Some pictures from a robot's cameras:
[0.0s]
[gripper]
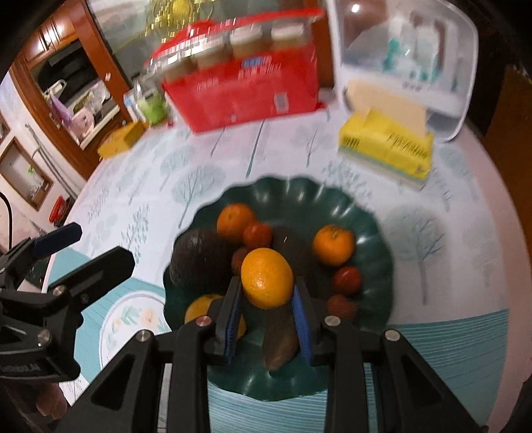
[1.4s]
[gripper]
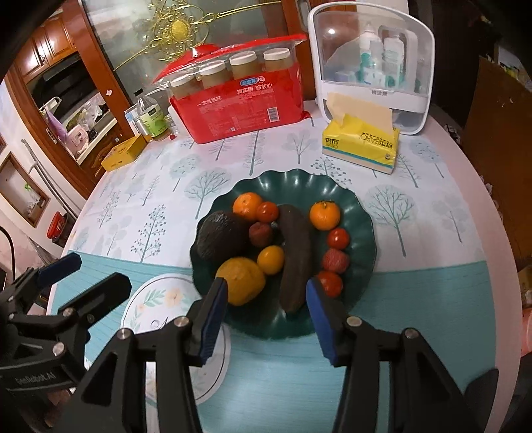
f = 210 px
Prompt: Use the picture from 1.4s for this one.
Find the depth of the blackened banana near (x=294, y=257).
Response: Around 21.9 cm.

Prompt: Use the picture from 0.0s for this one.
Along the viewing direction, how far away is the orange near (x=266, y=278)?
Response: Around 10.4 cm.

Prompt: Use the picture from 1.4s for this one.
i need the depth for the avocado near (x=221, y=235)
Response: Around 23.4 cm.

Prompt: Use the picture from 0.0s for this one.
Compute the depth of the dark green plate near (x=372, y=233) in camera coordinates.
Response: Around 18.5 cm.

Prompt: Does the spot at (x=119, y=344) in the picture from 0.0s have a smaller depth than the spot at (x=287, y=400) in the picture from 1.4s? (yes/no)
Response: No.

